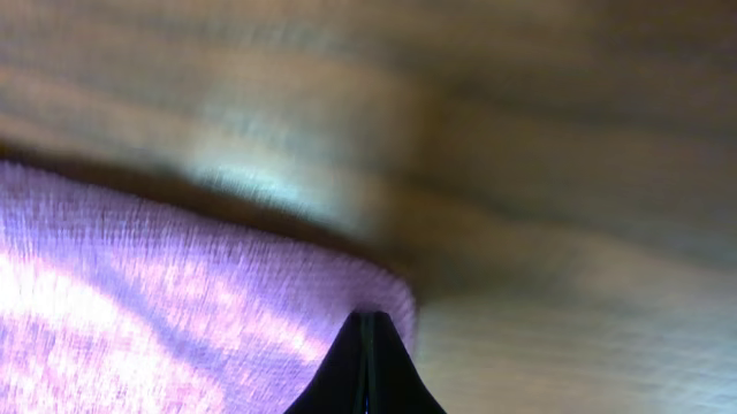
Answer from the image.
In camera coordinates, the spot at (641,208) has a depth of 0.09 metres.
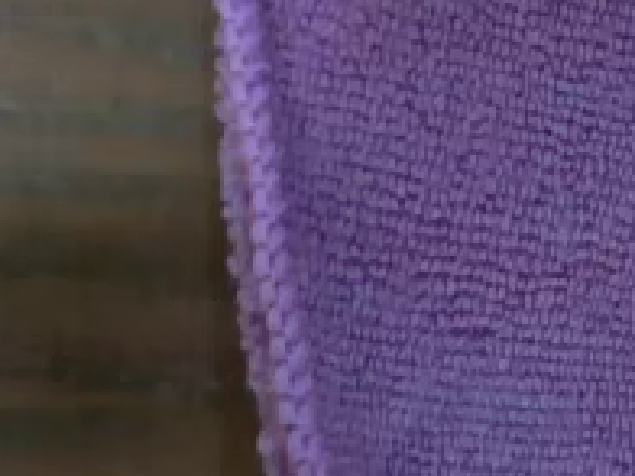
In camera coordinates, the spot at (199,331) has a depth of 0.12 metres.
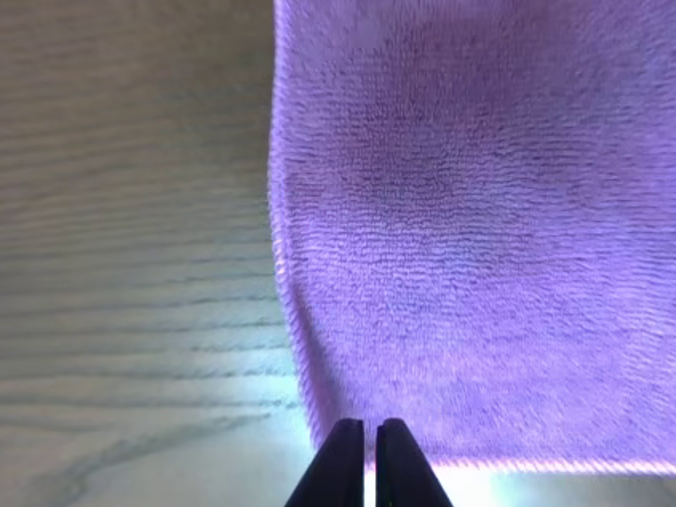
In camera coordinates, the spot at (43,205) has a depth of 0.17 metres.
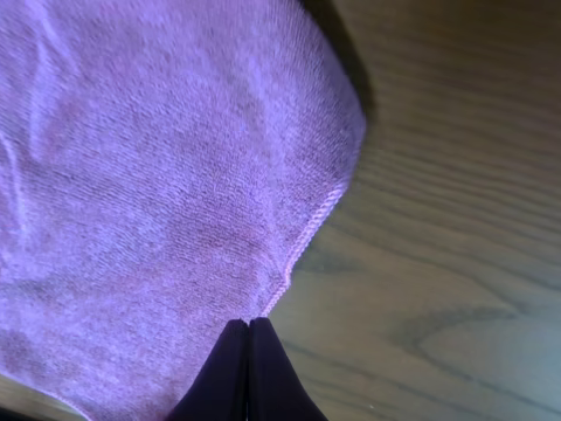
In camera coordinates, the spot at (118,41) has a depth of 0.15 metres.
